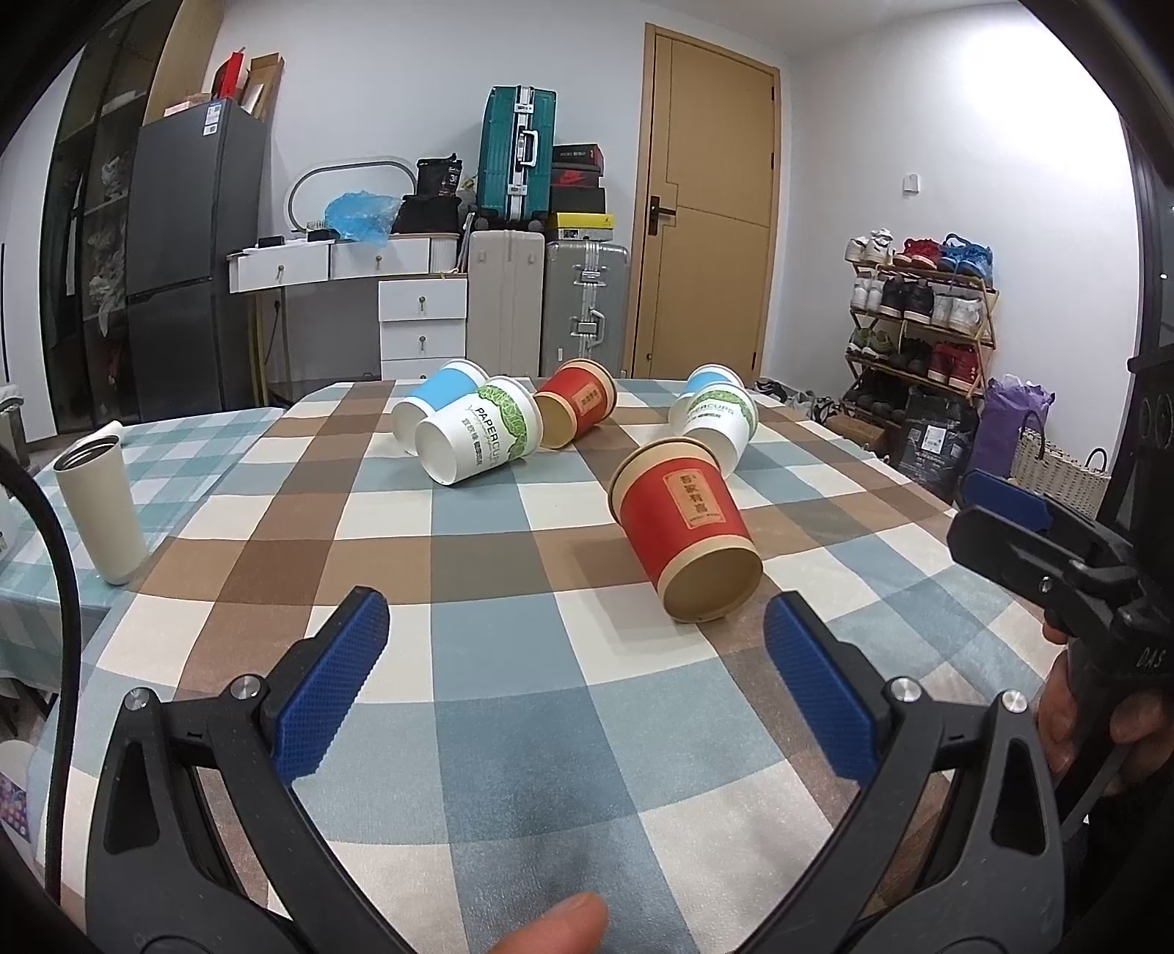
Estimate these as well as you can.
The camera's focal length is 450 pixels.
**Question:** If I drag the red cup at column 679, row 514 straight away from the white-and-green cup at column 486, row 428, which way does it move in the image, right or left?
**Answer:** Right.

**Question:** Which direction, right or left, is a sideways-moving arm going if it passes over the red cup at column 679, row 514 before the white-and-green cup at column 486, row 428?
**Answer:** Left.

